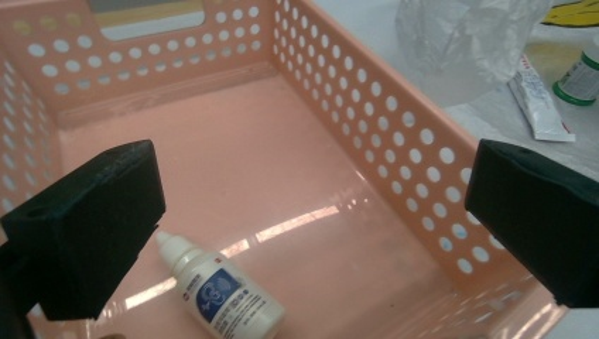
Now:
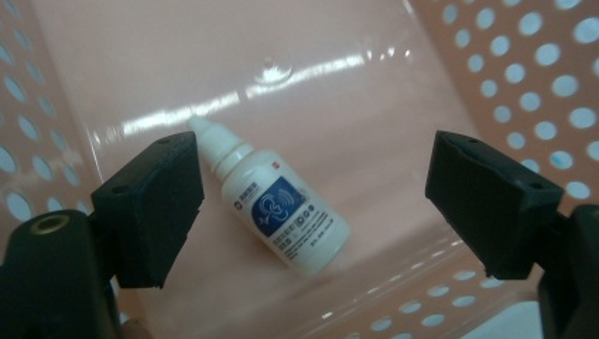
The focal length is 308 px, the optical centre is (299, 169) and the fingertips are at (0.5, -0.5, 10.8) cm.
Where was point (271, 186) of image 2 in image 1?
[212, 276]
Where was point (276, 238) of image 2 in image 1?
[215, 322]
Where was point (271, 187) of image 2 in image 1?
[212, 276]
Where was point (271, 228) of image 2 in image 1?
[211, 312]
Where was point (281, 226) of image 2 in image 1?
[219, 310]
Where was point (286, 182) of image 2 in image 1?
[224, 273]
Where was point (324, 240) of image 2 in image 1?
[256, 319]
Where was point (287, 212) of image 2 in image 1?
[224, 296]
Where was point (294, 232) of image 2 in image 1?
[229, 313]
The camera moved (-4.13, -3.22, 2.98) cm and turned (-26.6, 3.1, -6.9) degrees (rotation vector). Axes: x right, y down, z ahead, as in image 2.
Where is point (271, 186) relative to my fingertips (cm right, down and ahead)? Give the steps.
Same point in image 1: (212, 276)
Lens distortion: small
Without the rotation = (212, 276) rotated by (26.6, -3.1, 6.9) degrees = (194, 118)
Parallax in x = 194 − 271 = -77 px
Pixels from centre = 194 − 299 = -105 px
Depth = (focal length × move right − pixels from centre × move ahead) / parallax = (308 × (-4.13) − (-105) × 2.98) / (-77) = (-1272.04 − (-312.9)) / (-77) = -959.14 / (-77) = 12.5 cm
Right of the camera = (x − centre x) × depth / focal length = (271 − 299) × 12.5 / 308 = -1.1 cm
Down from the camera = (y − centre y) × depth / focal length = (186 − 169) × 12.5 / 308 = 0.7 cm
From the fingertips = (right, down, depth) − fingertips = (-1.1, 0.7, 12.5) − (0.5, -0.5, 10.8) = (-1.6, 1.2, 1.7) cm
Between the fingers? maybe
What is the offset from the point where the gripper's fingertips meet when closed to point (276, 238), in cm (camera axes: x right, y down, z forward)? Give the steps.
Same point in image 1: (215, 322)
Lens distortion: small
Without the rotation = (215, 322) rotated by (26.6, -3.1, 6.9) degrees = (198, 159)
Parallax in y = 159 − 238 = -79 px
Pixels from centre = 159 − 169 = -10 px
Depth = (focal length × move down − pixels from centre × move ahead) / parallax = (308 × (-3.22) − (-10) × 2.98) / (-79) = (-991.76 − (-29.8)) / (-79) = -961.96 / (-79) = 12.2 cm
Right of the camera = (x − centre x) × depth / focal length = (276 − 299) × 12.2 / 308 = -0.9 cm
Down from the camera = (y − centre y) × depth / focal length = (238 − 169) × 12.2 / 308 = 2.7 cm
From the fingertips = (right, down, depth) − fingertips = (-0.9, 2.7, 12.2) − (0.5, -0.5, 10.8) = (-1.4, 3.2, 1.4) cm
Between the fingers? no
